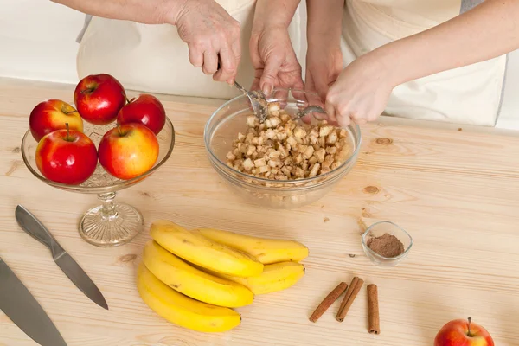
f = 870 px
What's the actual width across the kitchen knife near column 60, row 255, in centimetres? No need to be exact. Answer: Close to 2 centimetres.
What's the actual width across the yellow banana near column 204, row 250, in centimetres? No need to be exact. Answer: Close to 4 centimetres.
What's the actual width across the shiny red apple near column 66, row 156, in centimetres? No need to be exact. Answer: Close to 8 centimetres.
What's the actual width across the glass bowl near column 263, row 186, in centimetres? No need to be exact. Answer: Close to 21 centimetres.
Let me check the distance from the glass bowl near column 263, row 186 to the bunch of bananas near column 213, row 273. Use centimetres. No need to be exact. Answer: I'd say 16 centimetres.
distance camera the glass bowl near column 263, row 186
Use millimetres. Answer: I'd say 1246 millimetres.
